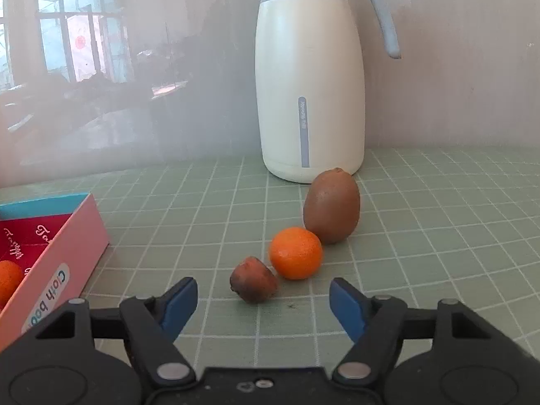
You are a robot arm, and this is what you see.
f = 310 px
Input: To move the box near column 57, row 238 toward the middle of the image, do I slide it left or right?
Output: right
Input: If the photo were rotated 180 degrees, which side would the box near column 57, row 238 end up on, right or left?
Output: right
